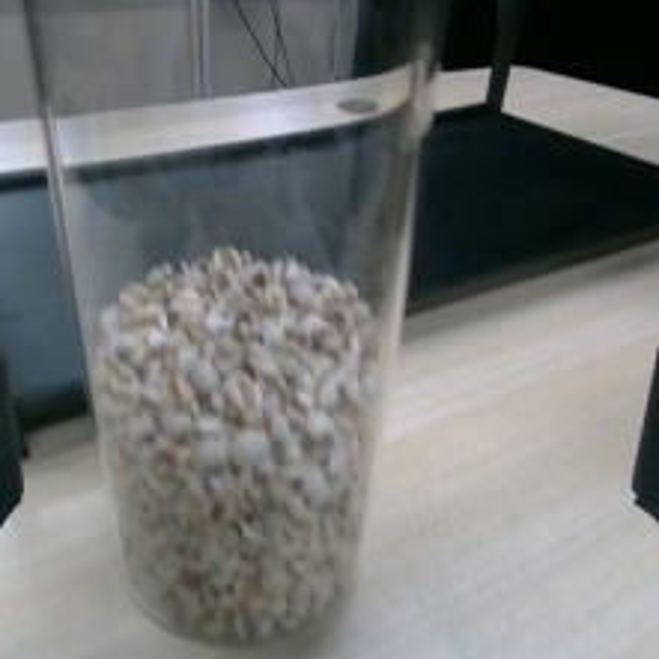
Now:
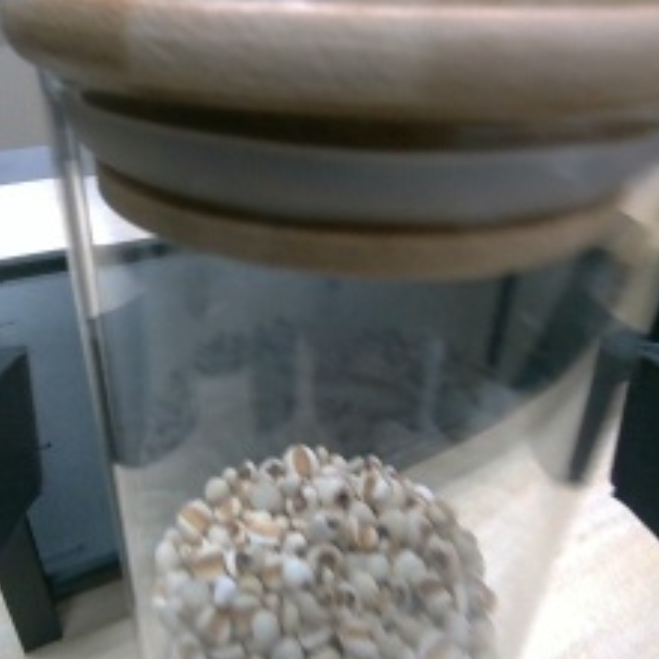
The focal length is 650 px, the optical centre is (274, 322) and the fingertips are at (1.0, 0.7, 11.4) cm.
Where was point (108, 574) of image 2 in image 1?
[74, 405]
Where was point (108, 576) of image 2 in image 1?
[75, 409]
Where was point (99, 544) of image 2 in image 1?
[65, 374]
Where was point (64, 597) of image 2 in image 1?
[31, 428]
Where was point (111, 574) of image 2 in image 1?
[77, 405]
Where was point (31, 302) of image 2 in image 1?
[5, 213]
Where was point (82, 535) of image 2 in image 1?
[48, 373]
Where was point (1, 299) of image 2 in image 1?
out of view
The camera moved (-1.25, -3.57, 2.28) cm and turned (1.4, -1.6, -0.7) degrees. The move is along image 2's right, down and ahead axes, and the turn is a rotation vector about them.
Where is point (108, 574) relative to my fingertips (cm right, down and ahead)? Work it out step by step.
In image 1: (74, 405)
Lens distortion: small
With the camera's turn undone = (74, 405) rotated by (-1.4, 1.6, 0.7) degrees = (92, 418)
Parallax in y = 418 − 574 = -156 px
Pixels from centre = 418 − 322 = 96 px
Depth = (focal length × move down − pixels from centre × move ahead) / parallax = (650 × (-3.57) − 96 × 2.28) / (-156) = (-2320.5 − 218.88) / (-156) = -2539.38 / (-156) = 16.3 cm
Right of the camera = (x − centre x) × depth / focal length = (108 − 274) × 16.3 / 650 = -4.2 cm
Down from the camera = (y − centre y) × depth / focal length = (574 − 322) × 16.3 / 650 = 6.3 cm
Offset = (right, down, depth) − fingertips = (-4.2, 6.3, 16.3) − (1.0, 0.7, 11.4) = (-5.2, 5.6, 4.9) cm
Would the fingertips close on that exact spot? no
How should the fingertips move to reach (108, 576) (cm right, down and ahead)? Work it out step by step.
In image 1: (75, 409)
Lens distortion: small
With the camera's turn undone = (75, 409) rotated by (-1.4, 1.6, 0.7) degrees = (93, 422)
Parallax in y = 422 − 576 = -154 px
Pixels from centre = 422 − 322 = 100 px
Depth = (focal length × move down − pixels from centre × move ahead) / parallax = (650 × (-3.57) − 100 × 2.28) / (-154) = (-2320.5 − 228) / (-154) = -2548.5 / (-154) = 16.5 cm
Right of the camera = (x − centre x) × depth / focal length = (108 − 274) × 16.5 / 650 = -4.2 cm
Down from the camera = (y − centre y) × depth / focal length = (576 − 322) × 16.5 / 650 = 6.4 cm
Offset = (right, down, depth) − fingertips = (-4.2, 6.4, 16.5) − (1.0, 0.7, 11.4) = (-5.2, 5.7, 5.1) cm
Would the fingertips close on that exact spot? no
